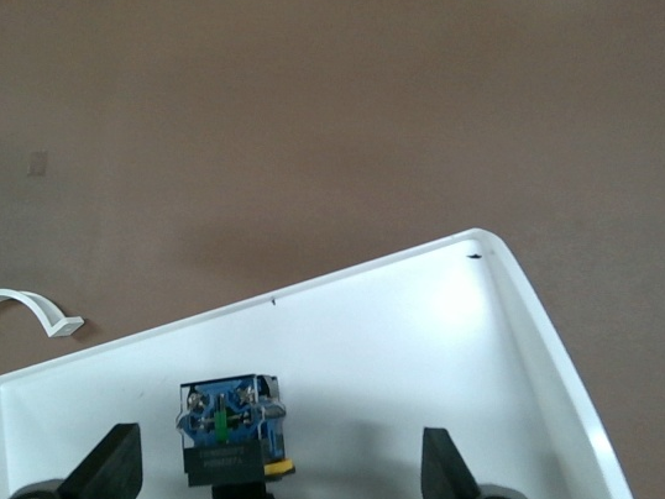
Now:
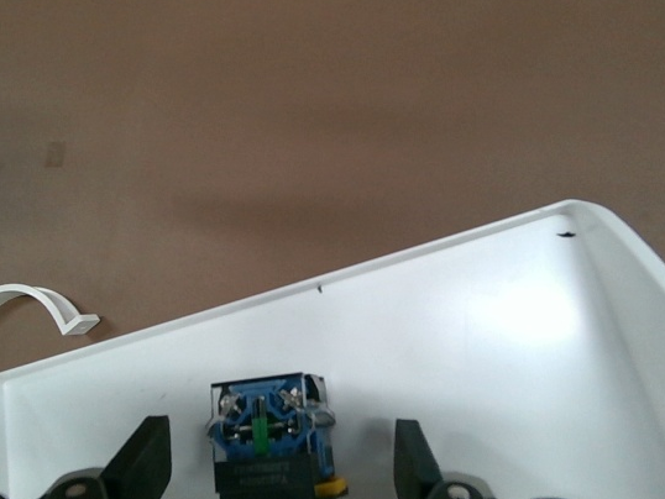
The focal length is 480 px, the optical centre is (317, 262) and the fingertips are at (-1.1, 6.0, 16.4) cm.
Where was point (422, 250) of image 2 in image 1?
[358, 269]
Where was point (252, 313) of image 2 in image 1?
[217, 322]
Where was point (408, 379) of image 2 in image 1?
[346, 377]
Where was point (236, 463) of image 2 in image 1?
[201, 449]
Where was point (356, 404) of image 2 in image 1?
[304, 398]
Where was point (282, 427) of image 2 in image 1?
[239, 419]
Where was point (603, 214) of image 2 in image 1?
[497, 242]
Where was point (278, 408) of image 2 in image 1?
[236, 403]
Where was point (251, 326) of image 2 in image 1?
[216, 334]
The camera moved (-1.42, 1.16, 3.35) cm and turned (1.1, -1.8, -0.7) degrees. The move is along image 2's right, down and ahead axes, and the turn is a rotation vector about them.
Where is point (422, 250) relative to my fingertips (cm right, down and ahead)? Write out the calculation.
Same point in image 1: (358, 269)
Lens distortion: small
Without the rotation = (358, 269) rotated by (-1.1, 1.8, 0.7) degrees = (373, 279)
Shift in x = 373 − 422 = -49 px
Pixels from centre = 373 − 317 = 56 px
Depth = (focal length × move right − pixels from centre × move ahead) / shift = (480 × (-1.42) − 56 × 3.35) / (-49) = (-681.6 − 187.6) / (-49) = -869.2 / (-49) = 17.7 cm
Right of the camera = (x − centre x) × depth / focal length = (422 − 317) × 17.7 / 480 = 3.9 cm
Down from the camera = (y − centre y) × depth / focal length = (250 − 262) × 17.7 / 480 = -0.4 cm
Offset = (right, down, depth) − fingertips = (3.9, -0.4, 17.7) − (-1.1, 6.0, 16.4) = (5.0, -6.4, 1.3) cm
Would the fingertips close on that exact spot? no
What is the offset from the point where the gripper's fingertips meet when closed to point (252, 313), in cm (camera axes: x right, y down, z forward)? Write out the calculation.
Same point in image 1: (217, 322)
Lens distortion: small
Without the rotation = (217, 322) rotated by (-1.1, 1.8, 0.7) degrees = (232, 330)
Shift in x = 232 − 252 = -20 px
Pixels from centre = 232 − 317 = -85 px
Depth = (focal length × move right − pixels from centre × move ahead) / shift = (480 × (-1.42) − (-85) × 3.35) / (-20) = (-681.6 − (-284.75)) / (-20) = -396.85 / (-20) = 19.8 cm
Right of the camera = (x − centre x) × depth / focal length = (252 − 317) × 19.8 / 480 = -2.7 cm
Down from the camera = (y − centre y) × depth / focal length = (313 − 262) × 19.8 / 480 = 2.1 cm
Offset = (right, down, depth) − fingertips = (-2.7, 2.1, 19.8) − (-1.1, 6.0, 16.4) = (-1.6, -3.9, 3.4) cm
Would the fingertips close on that exact spot? no
